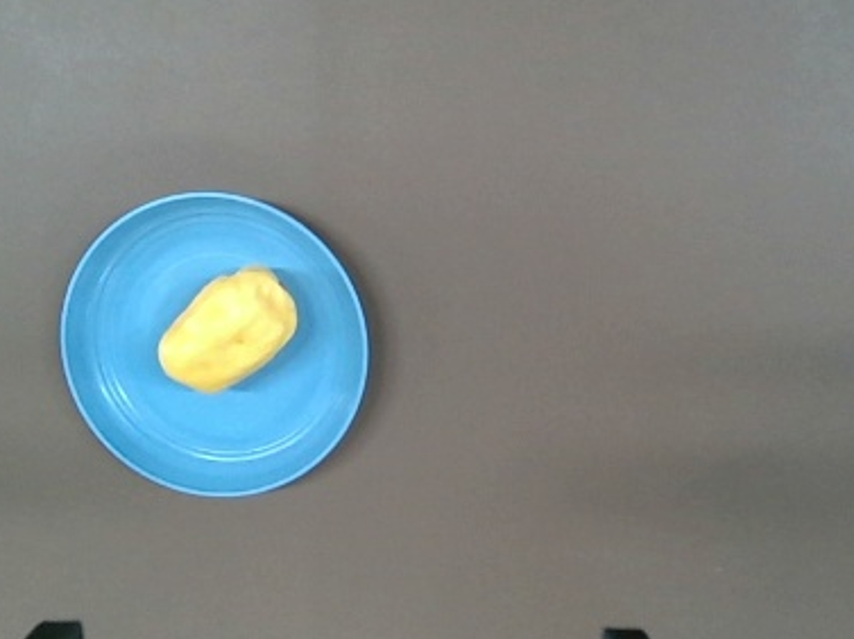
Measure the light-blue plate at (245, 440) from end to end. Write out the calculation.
Real size ≈ 20.0 cm
Opposite edges: (62, 344), (368, 344)
Size in pixels = 368 - 62 = 306 px
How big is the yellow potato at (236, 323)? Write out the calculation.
Real size ≈ 8.5 cm
Opposite edges: (178, 381), (278, 282)
Size in pixels = √((278 - 178)² + (381 - 282)²) = 141 px
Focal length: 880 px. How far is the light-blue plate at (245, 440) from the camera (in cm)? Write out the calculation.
Depth = focal length · real size / size in pixels = 880 · 20.0 / 306 = 57.5 cm
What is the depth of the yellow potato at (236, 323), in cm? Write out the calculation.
Depth = focal length · real size / size in pixels = 880 · 8.5 / 141 = 53.0 cm
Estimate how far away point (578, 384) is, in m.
0.570
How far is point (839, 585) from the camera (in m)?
0.584
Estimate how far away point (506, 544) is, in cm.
59.4
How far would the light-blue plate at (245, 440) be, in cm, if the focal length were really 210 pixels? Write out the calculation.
Depth = focal length · real size / size in pixels = 210 · 20.0 / 306 = 13.7 cm
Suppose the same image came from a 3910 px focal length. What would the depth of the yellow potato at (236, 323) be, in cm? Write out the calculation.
Depth = focal length · real size / size in pixels = 3910 · 8.5 / 141 = 235.7 cm
